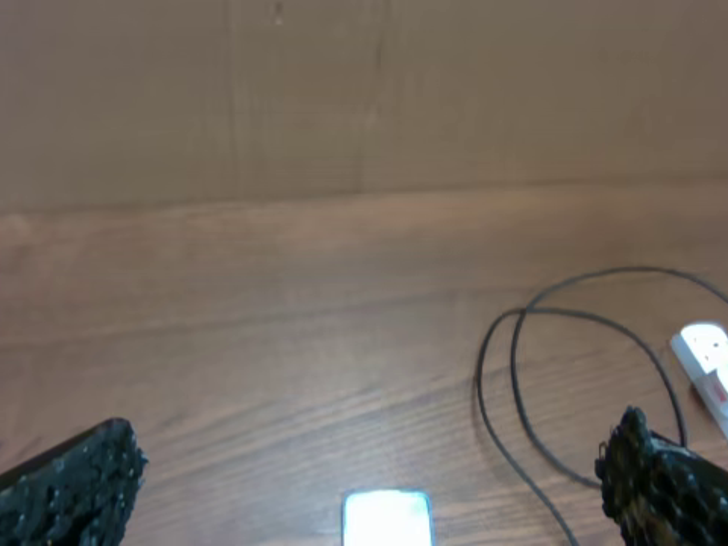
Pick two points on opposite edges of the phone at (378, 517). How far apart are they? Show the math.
Physical span ≈ 7.7 cm
Edge pixels: (342, 517), (431, 517)
Span in pixels = 431 - 342 = 89 px
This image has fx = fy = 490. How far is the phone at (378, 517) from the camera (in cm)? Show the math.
Depth = focal length · physical span / span in pixels = 490 · 7.7 / 89 = 42.4 cm
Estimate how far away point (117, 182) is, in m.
0.544
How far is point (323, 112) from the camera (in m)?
0.530
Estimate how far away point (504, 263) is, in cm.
61.1
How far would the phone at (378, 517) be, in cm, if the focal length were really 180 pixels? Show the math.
Depth = focal length · physical span / span in pixels = 180 · 7.7 / 89 = 15.6 cm
